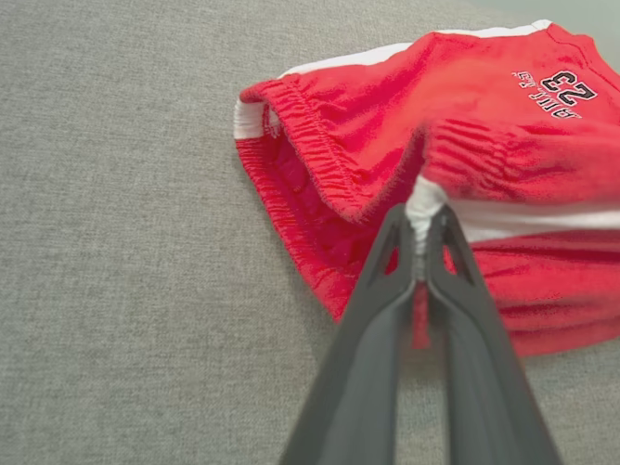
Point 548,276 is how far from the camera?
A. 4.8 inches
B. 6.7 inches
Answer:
A. 4.8 inches
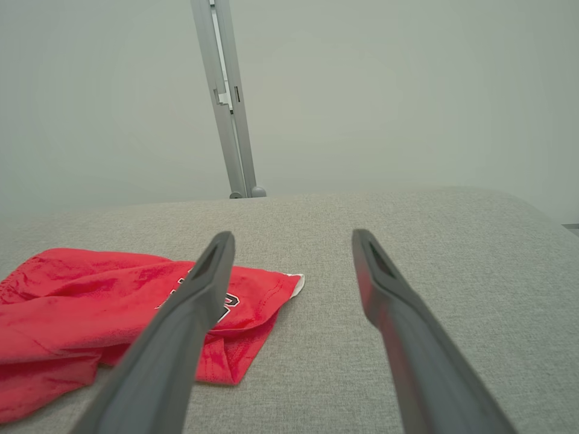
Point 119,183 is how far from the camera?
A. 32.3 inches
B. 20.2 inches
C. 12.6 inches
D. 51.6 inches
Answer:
A. 32.3 inches
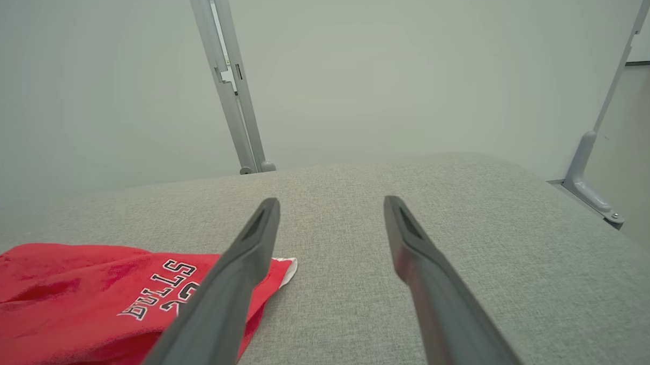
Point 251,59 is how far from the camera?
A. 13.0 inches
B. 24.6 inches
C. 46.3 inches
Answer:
B. 24.6 inches
